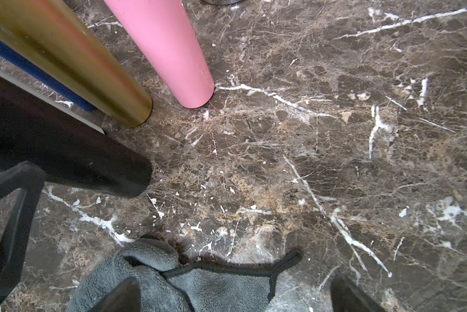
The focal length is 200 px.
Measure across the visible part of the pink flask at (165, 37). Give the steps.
Physical span ≈ 6.0 cm
Edge pixels: (144, 54), (189, 20)
Apparent span = √((189 - 144)² + (54 - 20)²) = 56 px
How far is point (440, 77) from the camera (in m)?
0.26
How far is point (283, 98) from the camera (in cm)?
29.3
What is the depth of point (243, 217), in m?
0.26
